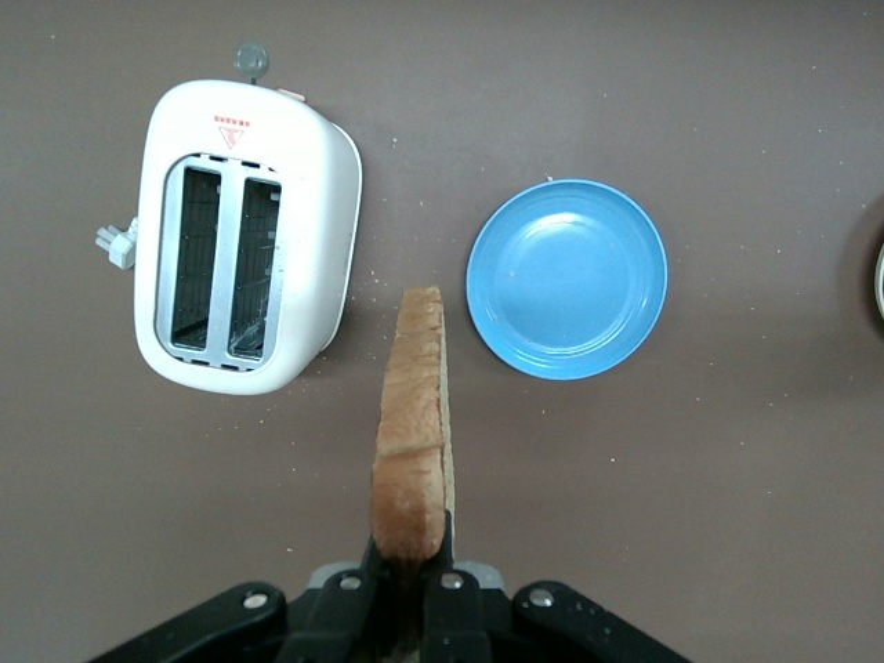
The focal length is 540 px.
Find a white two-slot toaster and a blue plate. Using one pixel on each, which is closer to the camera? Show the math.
White two-slot toaster: at (311, 180), depth ~ 36.4 cm
Blue plate: at (567, 275), depth ~ 53.9 cm
Depths: 36.4 < 53.9
Closer to the camera: white two-slot toaster
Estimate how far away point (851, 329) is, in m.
0.572
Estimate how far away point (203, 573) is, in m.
0.611
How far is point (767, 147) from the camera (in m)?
0.527
